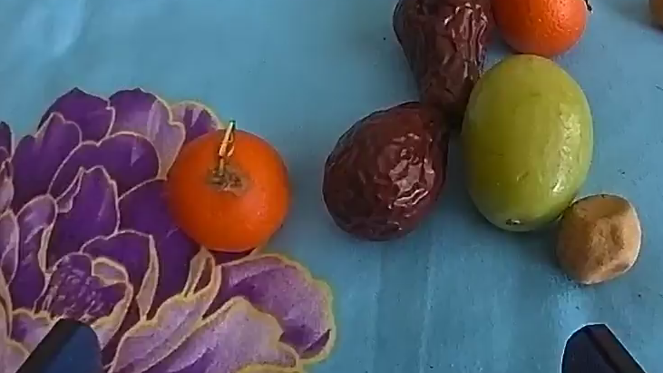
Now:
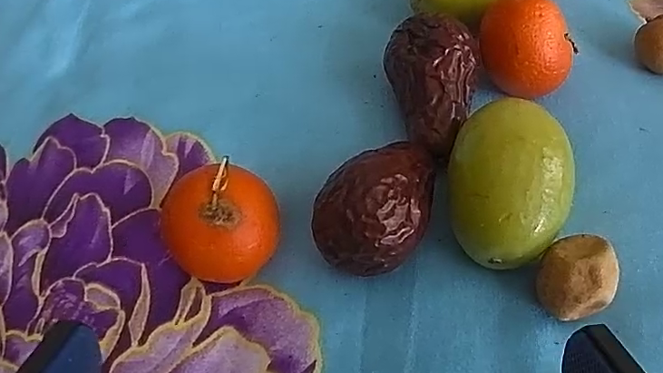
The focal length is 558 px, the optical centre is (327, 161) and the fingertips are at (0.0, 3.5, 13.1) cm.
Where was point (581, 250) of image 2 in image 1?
[602, 209]
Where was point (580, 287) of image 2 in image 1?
[602, 248]
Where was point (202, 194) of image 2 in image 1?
[208, 161]
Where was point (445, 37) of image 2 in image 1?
out of view
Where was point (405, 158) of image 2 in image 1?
[417, 117]
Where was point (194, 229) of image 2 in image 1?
[201, 197]
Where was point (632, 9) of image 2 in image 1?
out of view
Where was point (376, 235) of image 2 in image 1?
[389, 197]
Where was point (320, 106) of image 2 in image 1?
[328, 71]
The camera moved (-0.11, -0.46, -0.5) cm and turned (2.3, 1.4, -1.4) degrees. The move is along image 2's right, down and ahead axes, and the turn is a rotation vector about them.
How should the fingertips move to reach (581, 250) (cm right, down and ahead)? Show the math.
Same point in image 1: (602, 209)
Lens distortion: too large to triangulate
Depth by eye ≈ 14.3 cm
Right of the camera ≈ 7.1 cm
Down from the camera ≈ 2.5 cm
Offset = (right, down, depth) - fingertips = (7.1, 2.5, 14.3) - (0.0, 3.5, 13.1) = (7.1, -1.0, 1.2) cm
If I closed now, would that point be between the fingertips? no
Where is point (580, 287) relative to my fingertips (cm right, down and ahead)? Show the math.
Same point in image 1: (602, 248)
Lens distortion: too large to triangulate
Depth by eye ≈ 13.9 cm
Right of the camera ≈ 6.9 cm
Down from the camera ≈ 3.4 cm
Offset = (right, down, depth) - fingertips = (6.9, 3.4, 13.9) - (0.0, 3.5, 13.1) = (6.9, -0.1, 0.8) cm
If I closed now, would that point be between the fingertips? no
